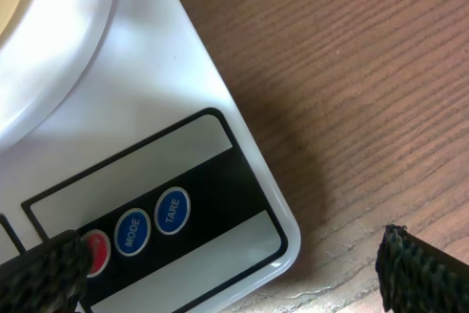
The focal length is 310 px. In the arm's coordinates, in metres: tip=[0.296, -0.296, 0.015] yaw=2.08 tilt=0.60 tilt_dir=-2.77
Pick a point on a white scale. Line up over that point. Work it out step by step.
White scale: at (139, 171)
Going straight down, the gripper lands at: (230, 246)
Gap right in the image ≈ -0.030 m
Gap up in the image ≈ 0.024 m
Image right, in the arm's axes = (cos(yaw), sin(yaw)) = (cos(2.08), sin(2.08)) = (-0.487, 0.873)
Image up, in the arm's axes = (-sin(yaw), cos(yaw)) = (-0.873, -0.487)
Move = gap right × image right + gap up × image up = -0.030 × (-0.487, 0.873) + 0.024 × (-0.873, -0.487) = (-0.006, -0.038) m
Target = tip + move = (0.296, -0.296) + (-0.006, -0.038) = (0.290, -0.334) m
Distance to move = √((-0.006)² + (-0.038)²) = 0.038 m
Lined up already (within 0.02 m)? 0.038 ≥ 0.02, so no
